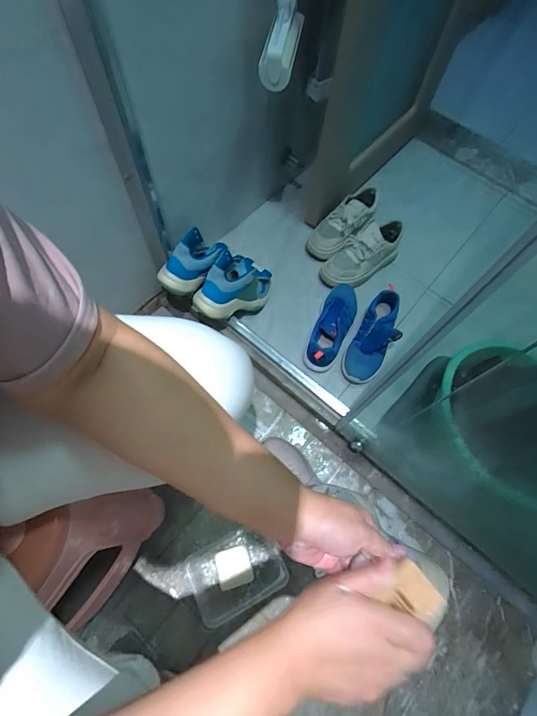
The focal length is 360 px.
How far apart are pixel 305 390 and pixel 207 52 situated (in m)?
0.801

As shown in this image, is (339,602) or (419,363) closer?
(339,602)

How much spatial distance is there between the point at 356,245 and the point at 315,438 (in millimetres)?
548

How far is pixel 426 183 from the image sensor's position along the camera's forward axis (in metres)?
1.277

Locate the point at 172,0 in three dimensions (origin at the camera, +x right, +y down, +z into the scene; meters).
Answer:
(-0.181, -0.676, 0.679)

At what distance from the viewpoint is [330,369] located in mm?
969

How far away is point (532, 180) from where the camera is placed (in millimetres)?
1225

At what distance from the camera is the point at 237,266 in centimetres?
95.4

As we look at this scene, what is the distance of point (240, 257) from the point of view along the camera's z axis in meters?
0.990

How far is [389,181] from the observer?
4.125 feet

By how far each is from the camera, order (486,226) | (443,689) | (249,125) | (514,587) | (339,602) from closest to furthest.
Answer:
(339,602) → (443,689) → (514,587) → (249,125) → (486,226)

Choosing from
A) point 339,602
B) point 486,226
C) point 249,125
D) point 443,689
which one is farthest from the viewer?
point 486,226

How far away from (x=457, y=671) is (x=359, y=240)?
1.020 meters

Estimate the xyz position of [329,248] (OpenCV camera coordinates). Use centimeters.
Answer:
(18.5, -32.7, 107.9)

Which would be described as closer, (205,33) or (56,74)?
(56,74)

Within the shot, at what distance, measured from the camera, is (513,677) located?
2.454ft

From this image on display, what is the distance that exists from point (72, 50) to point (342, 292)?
740 mm

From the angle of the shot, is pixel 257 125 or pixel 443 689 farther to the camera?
pixel 257 125

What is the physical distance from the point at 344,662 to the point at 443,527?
0.656 metres

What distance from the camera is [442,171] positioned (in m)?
1.295

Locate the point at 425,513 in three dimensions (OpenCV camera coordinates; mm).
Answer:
(373, 369, 853)

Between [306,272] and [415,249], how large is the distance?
40.1 cm

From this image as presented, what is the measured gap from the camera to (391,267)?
1.164 meters
